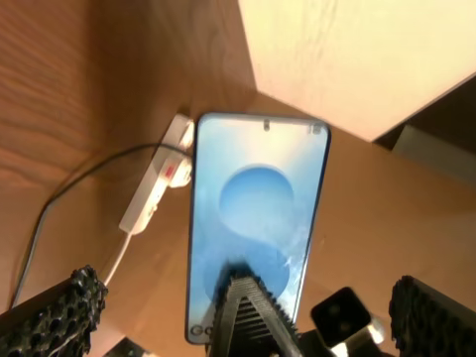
Of the white adapter and the phone, how many sit further right in the photo than the phone: none or one?

none

In standard image pixel coordinates, would the check x(the white adapter) > x(the phone) pass?

no

